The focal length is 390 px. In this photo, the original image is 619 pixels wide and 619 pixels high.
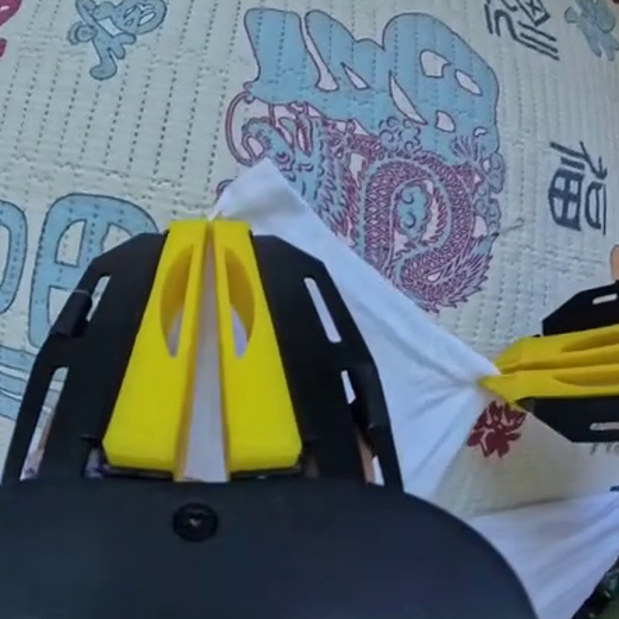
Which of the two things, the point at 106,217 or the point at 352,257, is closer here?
the point at 106,217

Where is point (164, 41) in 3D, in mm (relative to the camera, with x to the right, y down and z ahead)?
(-70, -138, 161)

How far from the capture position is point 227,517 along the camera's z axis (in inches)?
2.14

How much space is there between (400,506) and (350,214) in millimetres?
159

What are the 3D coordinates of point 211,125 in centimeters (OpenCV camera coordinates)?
(-4.6, -9.0, 17.4)

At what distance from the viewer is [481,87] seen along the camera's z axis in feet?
0.692

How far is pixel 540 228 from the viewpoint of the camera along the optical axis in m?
0.234

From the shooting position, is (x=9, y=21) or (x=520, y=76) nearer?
(x=9, y=21)

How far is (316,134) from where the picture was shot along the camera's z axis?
18.8 cm

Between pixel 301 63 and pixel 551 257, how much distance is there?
19.8 cm

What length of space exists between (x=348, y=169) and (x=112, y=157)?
121 mm

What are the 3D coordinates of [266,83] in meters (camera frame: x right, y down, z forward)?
(-0.018, -0.114, 0.178)

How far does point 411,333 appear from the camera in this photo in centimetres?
21.8

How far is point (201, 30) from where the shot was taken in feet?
0.540

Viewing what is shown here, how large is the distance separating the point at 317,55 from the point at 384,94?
4.3 cm

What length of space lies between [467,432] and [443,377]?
0.148 ft

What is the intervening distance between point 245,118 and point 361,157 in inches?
2.52

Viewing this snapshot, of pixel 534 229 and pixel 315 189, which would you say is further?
pixel 534 229

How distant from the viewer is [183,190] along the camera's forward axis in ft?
0.578

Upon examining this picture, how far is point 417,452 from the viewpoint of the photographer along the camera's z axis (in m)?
0.233

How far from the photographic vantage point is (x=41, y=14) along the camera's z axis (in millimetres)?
138
